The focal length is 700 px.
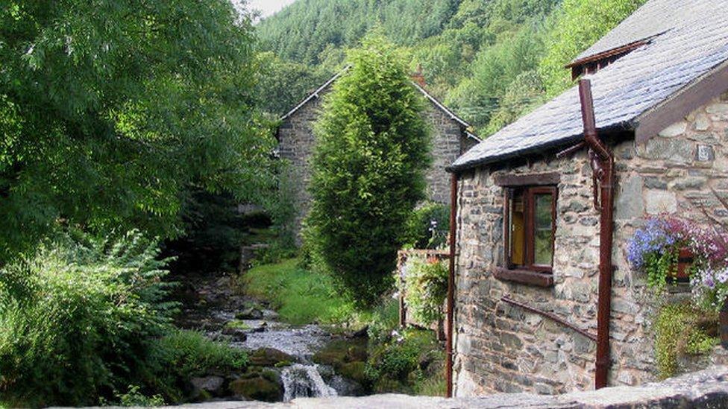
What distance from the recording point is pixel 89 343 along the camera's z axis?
9188 millimetres

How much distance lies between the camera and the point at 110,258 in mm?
11359

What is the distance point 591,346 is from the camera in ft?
22.2

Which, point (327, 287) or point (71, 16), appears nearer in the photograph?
point (71, 16)

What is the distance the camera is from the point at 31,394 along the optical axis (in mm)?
8484

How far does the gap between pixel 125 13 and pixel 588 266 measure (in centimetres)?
519

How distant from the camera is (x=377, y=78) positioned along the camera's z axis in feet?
63.1

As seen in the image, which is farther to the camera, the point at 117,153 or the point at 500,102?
the point at 500,102

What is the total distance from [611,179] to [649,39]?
7.59m

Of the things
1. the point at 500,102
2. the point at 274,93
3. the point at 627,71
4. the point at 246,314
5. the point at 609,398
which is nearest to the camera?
the point at 609,398

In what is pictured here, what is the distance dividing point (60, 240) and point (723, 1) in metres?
9.68

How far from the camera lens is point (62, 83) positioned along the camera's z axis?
589cm

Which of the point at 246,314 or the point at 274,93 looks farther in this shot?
the point at 274,93

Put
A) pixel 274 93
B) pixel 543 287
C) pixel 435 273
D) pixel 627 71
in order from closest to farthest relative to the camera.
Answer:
pixel 543 287
pixel 627 71
pixel 435 273
pixel 274 93

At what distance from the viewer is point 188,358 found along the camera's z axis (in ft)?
44.5

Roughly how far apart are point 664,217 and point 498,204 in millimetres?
2622

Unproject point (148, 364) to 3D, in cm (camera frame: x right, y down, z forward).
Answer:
(-334, 248, 1077)

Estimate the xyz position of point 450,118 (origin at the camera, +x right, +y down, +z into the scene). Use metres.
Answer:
(3.38, -3.40, 27.36)

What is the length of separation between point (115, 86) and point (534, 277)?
4.78 m

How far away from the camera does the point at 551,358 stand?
7.44 m

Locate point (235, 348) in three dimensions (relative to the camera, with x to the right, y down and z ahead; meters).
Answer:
(-2.70, 3.02, 14.60)

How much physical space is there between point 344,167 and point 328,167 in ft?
1.84

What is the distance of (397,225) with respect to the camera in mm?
18672
